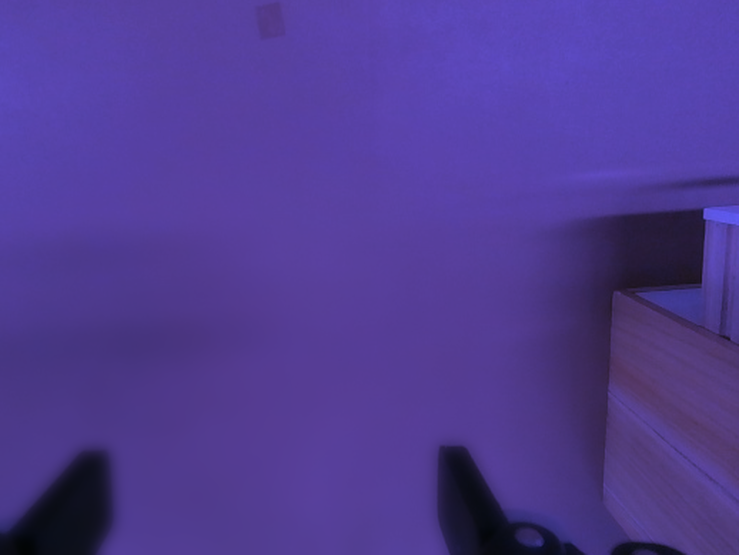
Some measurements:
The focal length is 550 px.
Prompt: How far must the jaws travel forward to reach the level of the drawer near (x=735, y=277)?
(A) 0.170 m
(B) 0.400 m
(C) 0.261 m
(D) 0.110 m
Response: (C) 0.261 m

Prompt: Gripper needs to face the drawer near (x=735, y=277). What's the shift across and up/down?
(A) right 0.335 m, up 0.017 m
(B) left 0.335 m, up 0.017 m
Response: (A) right 0.335 m, up 0.017 m

